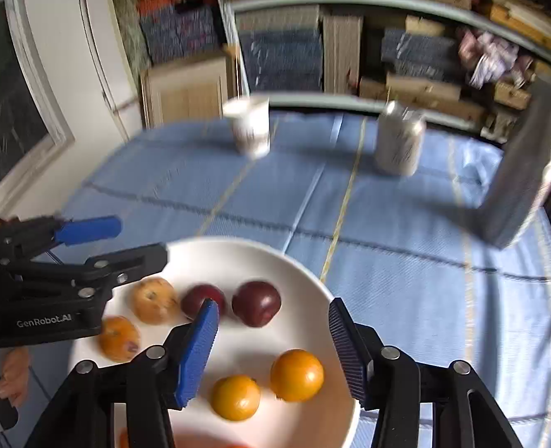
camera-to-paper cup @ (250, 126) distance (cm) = 36.3
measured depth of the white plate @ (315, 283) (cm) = 19.5
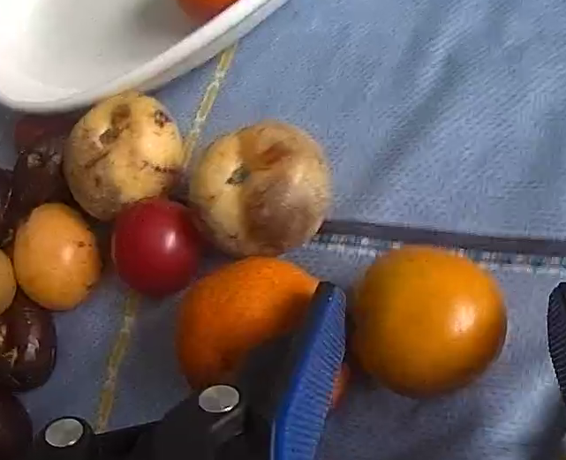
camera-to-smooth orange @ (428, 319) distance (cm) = 10.9
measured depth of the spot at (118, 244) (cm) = 17.5
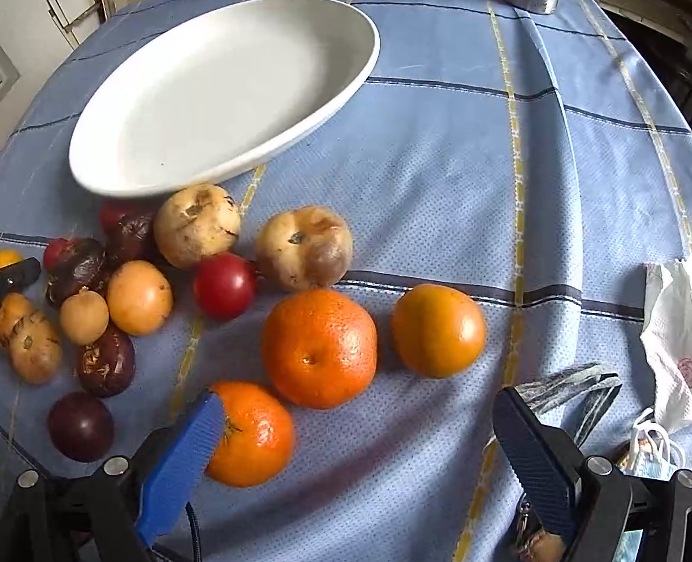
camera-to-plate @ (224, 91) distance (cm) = 24.2
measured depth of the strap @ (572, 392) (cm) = 12.3
